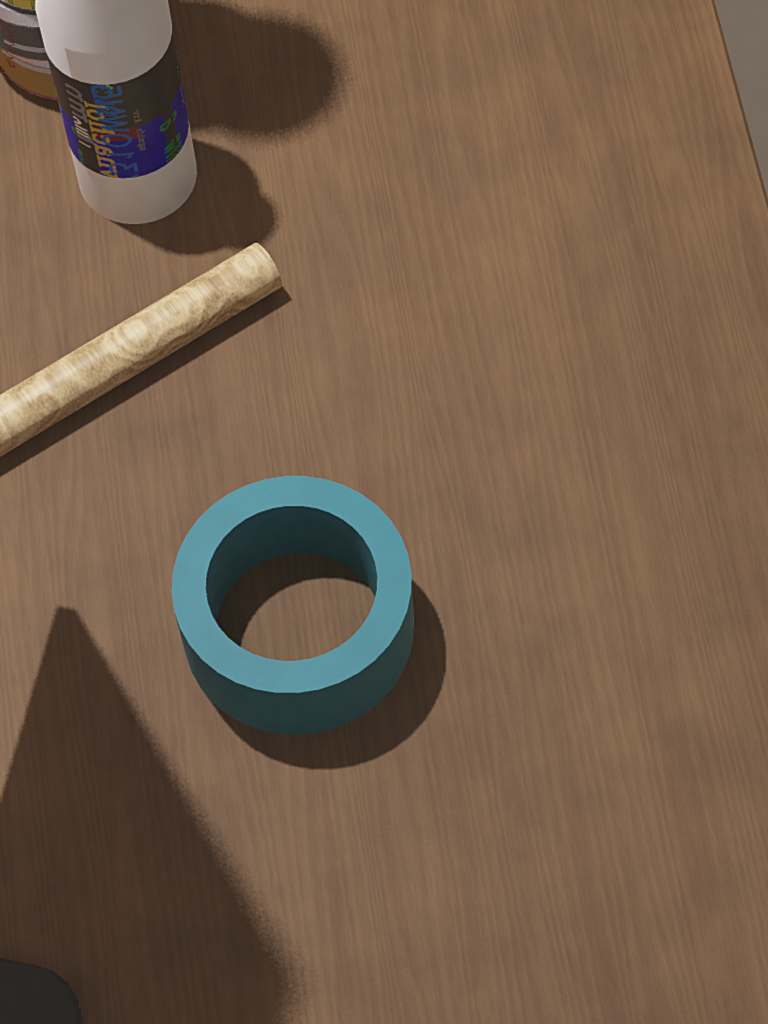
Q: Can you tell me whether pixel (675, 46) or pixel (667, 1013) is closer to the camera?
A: Pixel (667, 1013)
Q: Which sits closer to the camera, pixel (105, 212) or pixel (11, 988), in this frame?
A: Pixel (11, 988)
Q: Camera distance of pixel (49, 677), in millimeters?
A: 1144 mm
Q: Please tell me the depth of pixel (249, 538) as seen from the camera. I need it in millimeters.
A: 1141 mm
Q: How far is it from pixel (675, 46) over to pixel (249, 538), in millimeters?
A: 362 mm
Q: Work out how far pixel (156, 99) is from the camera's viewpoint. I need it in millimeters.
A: 1177 mm
